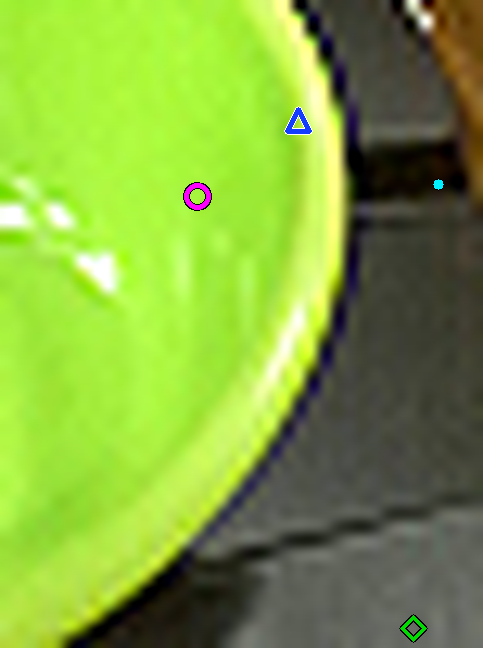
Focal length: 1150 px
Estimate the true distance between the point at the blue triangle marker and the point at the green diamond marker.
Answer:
Approximately 339 millimeters
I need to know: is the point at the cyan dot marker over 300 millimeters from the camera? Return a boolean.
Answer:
True
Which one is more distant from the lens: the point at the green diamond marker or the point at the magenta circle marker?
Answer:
The point at the green diamond marker
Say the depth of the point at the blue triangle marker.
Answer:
Approximately 136 millimeters
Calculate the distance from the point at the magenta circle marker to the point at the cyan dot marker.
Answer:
Approximately 498 millimeters
